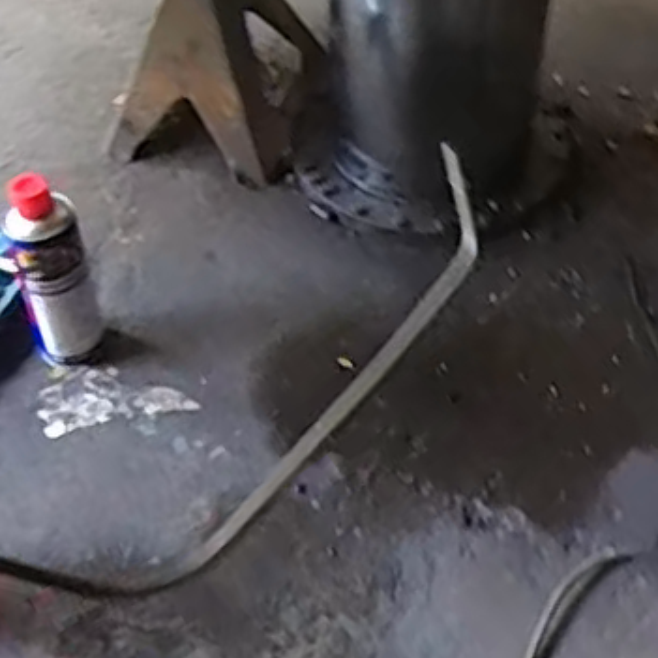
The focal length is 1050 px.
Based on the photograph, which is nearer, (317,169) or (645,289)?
(645,289)

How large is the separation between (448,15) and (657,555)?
53.5cm

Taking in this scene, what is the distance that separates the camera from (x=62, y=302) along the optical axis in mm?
1100

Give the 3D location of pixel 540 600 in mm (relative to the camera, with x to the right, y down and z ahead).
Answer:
(172, 219, 879)

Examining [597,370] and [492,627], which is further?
[597,370]

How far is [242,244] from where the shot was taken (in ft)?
3.86

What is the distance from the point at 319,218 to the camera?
1.18 metres

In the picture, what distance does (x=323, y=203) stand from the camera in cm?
119.2

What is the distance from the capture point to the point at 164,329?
1.10m

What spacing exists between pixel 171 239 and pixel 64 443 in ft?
0.93

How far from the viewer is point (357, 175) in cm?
119.3

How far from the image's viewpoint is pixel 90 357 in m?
1.06

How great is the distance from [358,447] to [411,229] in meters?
0.28

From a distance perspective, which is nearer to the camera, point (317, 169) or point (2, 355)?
point (2, 355)

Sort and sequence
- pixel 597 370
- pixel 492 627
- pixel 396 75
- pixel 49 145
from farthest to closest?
pixel 49 145, pixel 396 75, pixel 597 370, pixel 492 627

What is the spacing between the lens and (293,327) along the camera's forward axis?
42.89 inches

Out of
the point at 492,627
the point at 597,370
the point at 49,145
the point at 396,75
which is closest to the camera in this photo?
the point at 492,627

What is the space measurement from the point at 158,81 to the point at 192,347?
34.6 centimetres

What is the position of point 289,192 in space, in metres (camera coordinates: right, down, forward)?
(-0.046, -0.160, 1.213)

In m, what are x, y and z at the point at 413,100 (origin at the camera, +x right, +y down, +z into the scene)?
(0.093, -0.251, 1.133)

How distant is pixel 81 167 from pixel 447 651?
0.73 metres

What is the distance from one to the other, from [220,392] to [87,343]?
5.87 inches

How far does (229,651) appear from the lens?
86.7 cm
